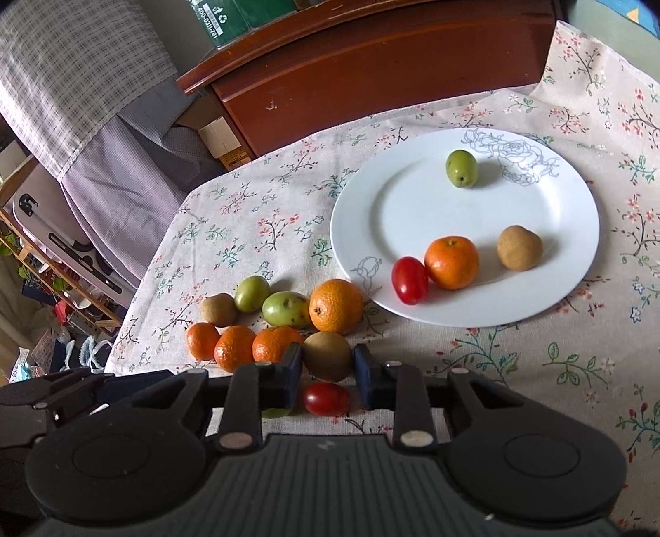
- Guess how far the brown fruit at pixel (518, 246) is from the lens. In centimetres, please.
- 14.7 centimetres
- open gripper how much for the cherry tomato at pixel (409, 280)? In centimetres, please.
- 2.1 centimetres
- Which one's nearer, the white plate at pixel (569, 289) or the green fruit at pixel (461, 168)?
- the white plate
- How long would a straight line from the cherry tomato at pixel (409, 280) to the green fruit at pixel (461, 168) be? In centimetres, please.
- 10.8 centimetres
